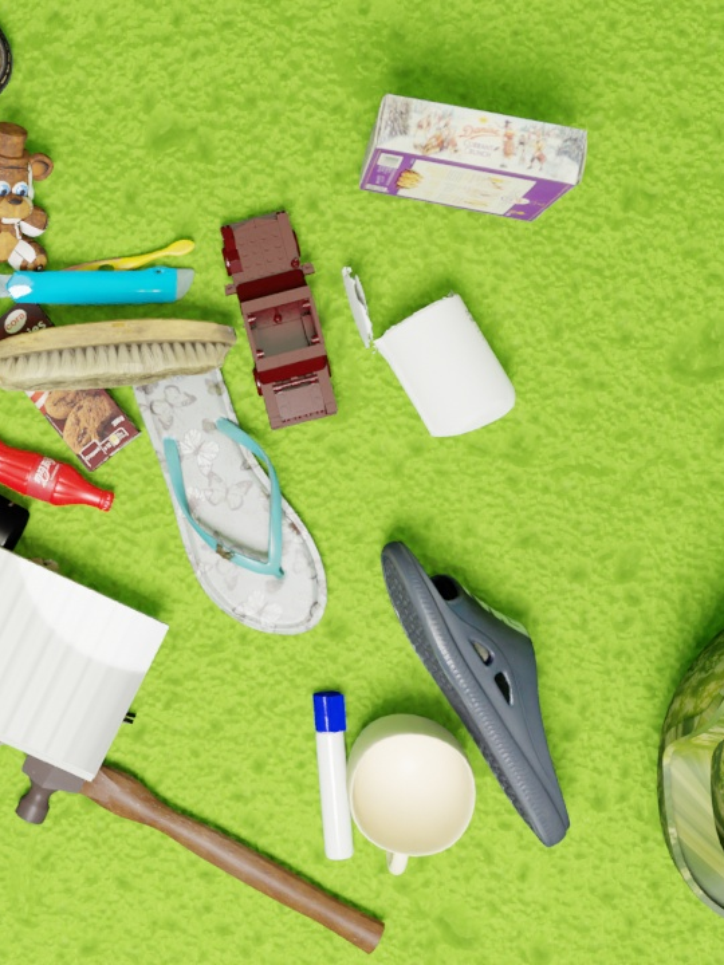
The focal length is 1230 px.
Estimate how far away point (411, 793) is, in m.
0.92
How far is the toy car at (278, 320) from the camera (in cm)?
97.7
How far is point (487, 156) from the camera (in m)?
0.91
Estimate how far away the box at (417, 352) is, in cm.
96.6
